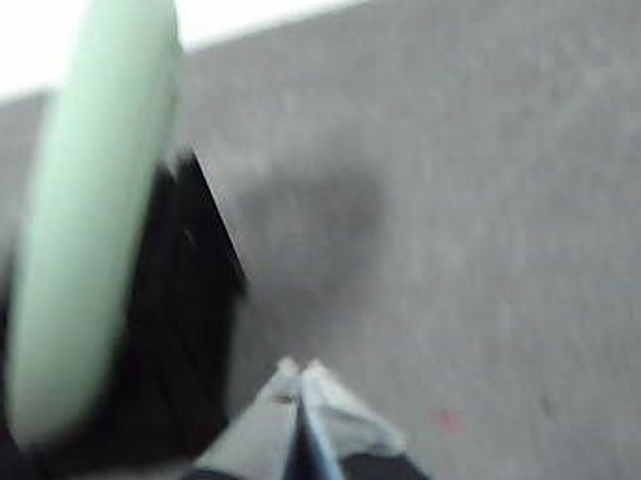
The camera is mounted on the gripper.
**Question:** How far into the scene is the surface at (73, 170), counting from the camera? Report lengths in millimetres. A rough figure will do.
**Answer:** approx. 252 mm

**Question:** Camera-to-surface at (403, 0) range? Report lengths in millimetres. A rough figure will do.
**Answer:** approx. 713 mm

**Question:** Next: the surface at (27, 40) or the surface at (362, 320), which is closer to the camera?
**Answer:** the surface at (362, 320)

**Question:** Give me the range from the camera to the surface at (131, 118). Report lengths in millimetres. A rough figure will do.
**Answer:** approx. 268 mm

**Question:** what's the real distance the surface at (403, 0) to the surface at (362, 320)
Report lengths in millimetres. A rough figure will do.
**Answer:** approx. 413 mm

